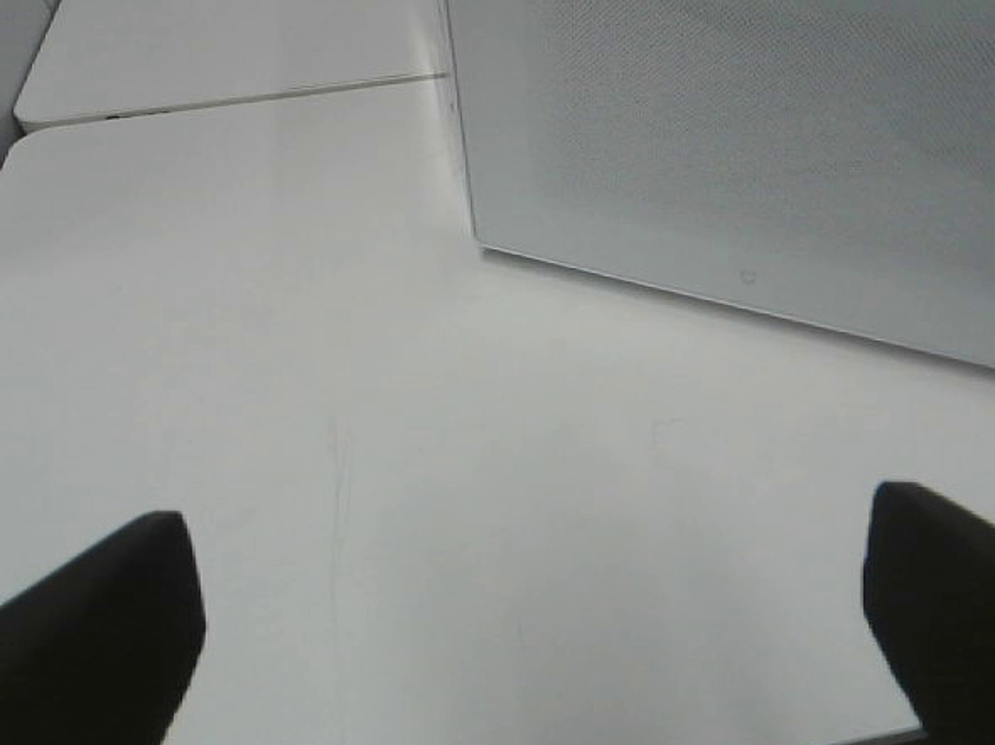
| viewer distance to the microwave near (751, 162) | 39.3 cm. |
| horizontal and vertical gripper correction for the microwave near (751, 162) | Right: 10.5 cm / up: 1.7 cm. |
